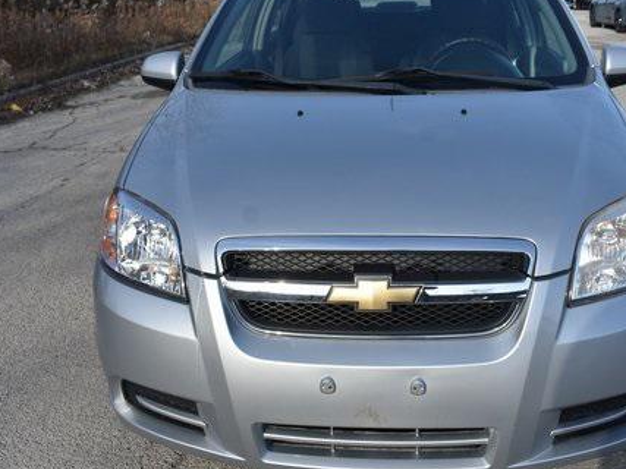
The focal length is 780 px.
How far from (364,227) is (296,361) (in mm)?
420

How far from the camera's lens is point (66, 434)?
2995 millimetres

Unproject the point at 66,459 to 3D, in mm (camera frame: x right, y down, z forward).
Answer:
(-886, 810, 2843)

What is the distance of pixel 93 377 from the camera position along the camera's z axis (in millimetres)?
3402

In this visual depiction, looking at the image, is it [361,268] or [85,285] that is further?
[85,285]

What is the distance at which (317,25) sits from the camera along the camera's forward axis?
3697 millimetres

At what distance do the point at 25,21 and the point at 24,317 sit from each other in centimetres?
1001

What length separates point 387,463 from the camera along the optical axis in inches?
86.1

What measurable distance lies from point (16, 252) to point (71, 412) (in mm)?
2070

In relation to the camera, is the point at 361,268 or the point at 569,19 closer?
the point at 361,268

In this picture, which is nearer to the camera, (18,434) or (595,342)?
(595,342)

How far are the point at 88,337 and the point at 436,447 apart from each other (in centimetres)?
213

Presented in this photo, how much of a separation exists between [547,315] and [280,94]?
1515mm

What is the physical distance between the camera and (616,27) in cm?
2263

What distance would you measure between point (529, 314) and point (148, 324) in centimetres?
110

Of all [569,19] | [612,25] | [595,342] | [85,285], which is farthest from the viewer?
[612,25]

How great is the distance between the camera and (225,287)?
2233 mm

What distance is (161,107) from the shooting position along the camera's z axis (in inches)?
128

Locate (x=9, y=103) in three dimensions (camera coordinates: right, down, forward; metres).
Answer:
(-3.86, -1.67, 10.00)

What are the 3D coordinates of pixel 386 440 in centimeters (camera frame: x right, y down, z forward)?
(21, 58, 218)

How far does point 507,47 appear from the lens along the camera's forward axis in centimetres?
351

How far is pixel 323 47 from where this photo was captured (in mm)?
3556

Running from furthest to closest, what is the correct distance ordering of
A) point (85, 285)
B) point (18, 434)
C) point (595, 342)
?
point (85, 285) > point (18, 434) > point (595, 342)
